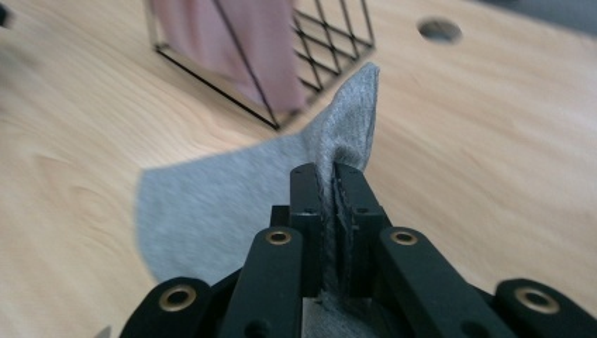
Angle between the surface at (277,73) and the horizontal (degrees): 85
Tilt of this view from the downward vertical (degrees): 34
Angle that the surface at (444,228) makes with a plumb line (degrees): 90
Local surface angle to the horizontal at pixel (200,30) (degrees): 82
